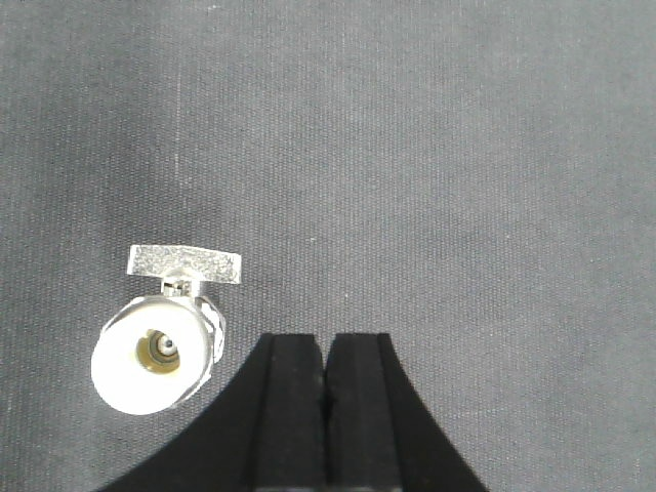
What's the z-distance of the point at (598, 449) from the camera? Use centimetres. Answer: It's 28.5 centimetres away.
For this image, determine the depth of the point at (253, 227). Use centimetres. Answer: Roughly 27.3 centimetres.
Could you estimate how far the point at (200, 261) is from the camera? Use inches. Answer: I'd say 8.7 inches.
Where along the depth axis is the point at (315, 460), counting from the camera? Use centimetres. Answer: Roughly 7.0 centimetres from the viewpoint.
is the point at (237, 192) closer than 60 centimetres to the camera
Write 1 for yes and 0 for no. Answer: 1
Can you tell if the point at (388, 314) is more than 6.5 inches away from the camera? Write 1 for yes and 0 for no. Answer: 1
